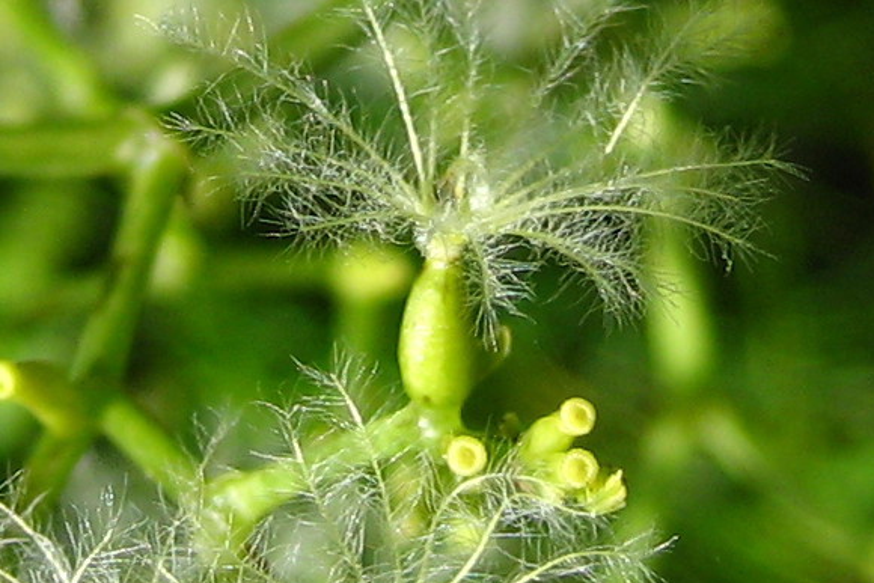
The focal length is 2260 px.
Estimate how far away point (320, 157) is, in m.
0.05
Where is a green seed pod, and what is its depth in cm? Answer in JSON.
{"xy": [437, 338], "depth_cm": 4.4}
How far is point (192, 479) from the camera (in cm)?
4.6
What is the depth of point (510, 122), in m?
0.05
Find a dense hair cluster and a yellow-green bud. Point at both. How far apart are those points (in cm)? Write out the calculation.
Dense hair cluster: pixel (476, 133), depth ≈ 4.7 cm
Yellow-green bud: pixel (558, 430), depth ≈ 4.3 cm
Offset in the image plane ≈ 0.6 cm
Depth offset = 4.7 - 4.3 = 0.4 cm
Total distance = √(offset in the image plane² + depth offset²) = √(0.6² + 0.4²) = 0.7 cm
